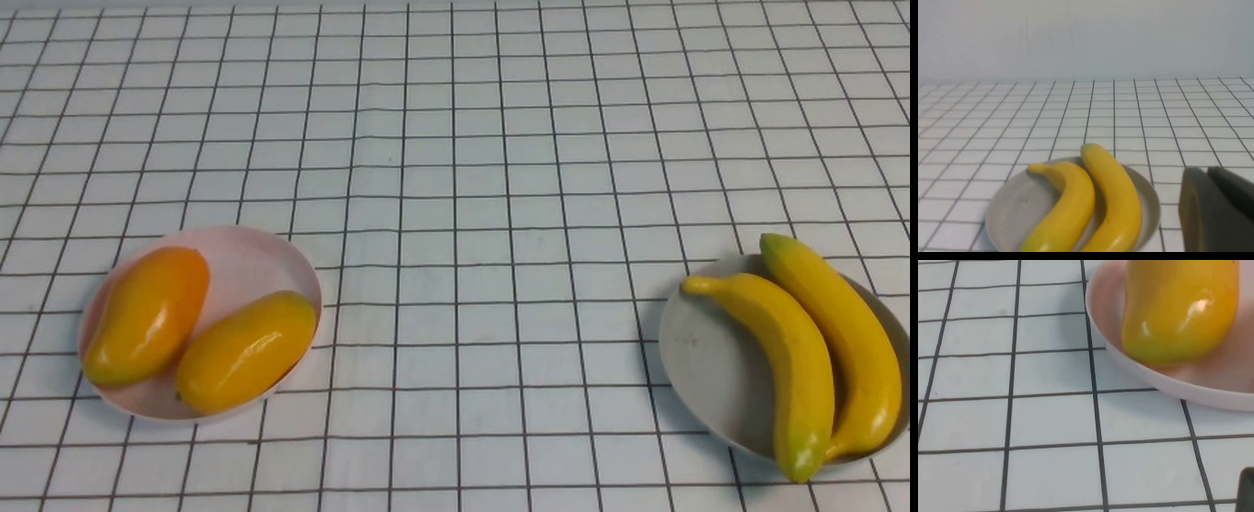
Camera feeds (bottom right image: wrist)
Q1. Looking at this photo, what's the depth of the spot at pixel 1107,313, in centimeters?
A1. 36.5 centimeters.

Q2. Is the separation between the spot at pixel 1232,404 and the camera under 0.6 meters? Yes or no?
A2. Yes.

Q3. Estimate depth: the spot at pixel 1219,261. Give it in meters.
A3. 0.322 meters.

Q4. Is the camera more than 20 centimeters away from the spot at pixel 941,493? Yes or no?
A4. Yes.

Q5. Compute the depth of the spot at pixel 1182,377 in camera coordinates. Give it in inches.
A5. 12.7 inches.

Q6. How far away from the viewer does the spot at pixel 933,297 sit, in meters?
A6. 0.398 meters.

